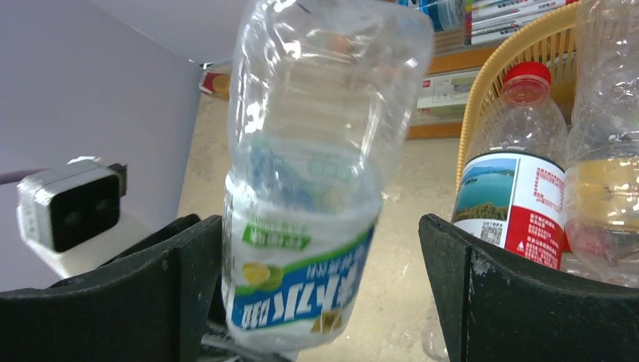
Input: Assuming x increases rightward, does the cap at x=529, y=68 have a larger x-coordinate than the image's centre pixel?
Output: Yes.
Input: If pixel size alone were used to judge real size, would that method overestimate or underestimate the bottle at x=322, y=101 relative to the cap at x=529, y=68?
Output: Overestimate.
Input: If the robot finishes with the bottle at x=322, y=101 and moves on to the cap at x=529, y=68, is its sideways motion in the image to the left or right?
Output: Right.
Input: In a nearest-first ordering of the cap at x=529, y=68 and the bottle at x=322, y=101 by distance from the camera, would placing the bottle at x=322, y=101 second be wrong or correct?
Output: Wrong.
